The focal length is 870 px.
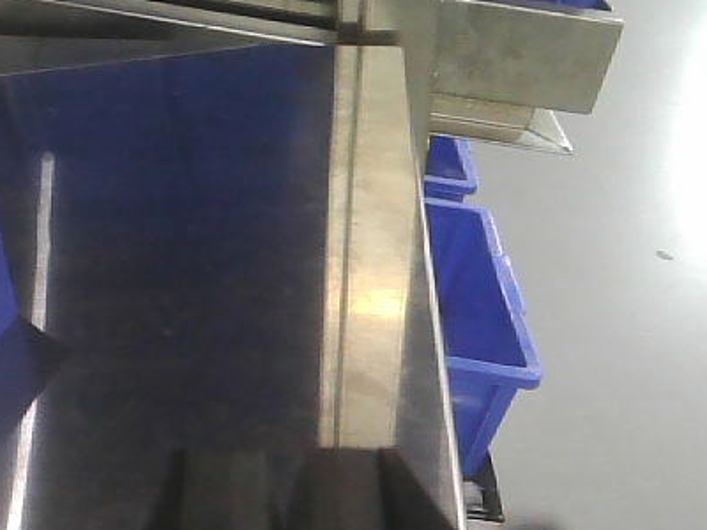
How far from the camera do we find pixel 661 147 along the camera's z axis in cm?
253.3

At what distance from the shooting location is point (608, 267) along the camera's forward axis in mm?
2065

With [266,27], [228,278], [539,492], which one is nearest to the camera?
[228,278]

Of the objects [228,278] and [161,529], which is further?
[228,278]

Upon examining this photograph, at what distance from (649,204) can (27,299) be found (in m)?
2.168

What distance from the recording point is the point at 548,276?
2017 millimetres

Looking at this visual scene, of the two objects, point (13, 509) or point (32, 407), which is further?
point (32, 407)

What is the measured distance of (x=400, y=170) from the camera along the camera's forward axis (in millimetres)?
418

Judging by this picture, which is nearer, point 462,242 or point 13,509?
point 13,509

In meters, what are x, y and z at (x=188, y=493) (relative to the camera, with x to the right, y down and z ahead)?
(-0.019, 0.026, 0.098)

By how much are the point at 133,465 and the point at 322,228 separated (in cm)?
15.0

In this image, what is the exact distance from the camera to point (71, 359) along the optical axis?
288 mm

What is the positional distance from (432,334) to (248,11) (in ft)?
1.168

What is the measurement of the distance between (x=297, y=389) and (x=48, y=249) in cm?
12.8

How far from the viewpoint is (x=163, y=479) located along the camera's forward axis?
25.0 centimetres

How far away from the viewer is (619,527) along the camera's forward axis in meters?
1.489

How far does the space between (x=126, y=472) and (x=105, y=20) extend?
15.27 inches

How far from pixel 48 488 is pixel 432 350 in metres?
0.135

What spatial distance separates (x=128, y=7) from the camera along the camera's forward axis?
1.838ft

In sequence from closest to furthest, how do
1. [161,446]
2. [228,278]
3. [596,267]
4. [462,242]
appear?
[161,446] → [228,278] → [462,242] → [596,267]

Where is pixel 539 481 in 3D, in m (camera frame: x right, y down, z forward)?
(0.324, 0.379, 1.554)

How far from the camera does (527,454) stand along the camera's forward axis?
1601 millimetres

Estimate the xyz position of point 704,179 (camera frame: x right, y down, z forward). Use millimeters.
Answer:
(924, -227, 2407)
